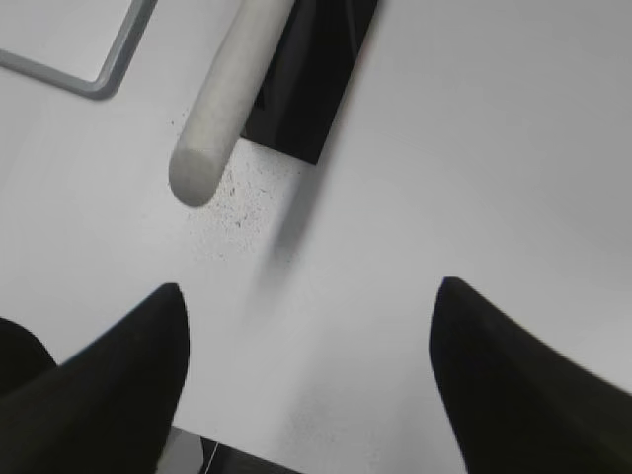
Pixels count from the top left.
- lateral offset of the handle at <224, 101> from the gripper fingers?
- Left by 0.030 meters
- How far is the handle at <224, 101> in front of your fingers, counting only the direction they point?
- 0.076 meters
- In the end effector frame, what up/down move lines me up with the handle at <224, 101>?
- Up by 0.040 meters
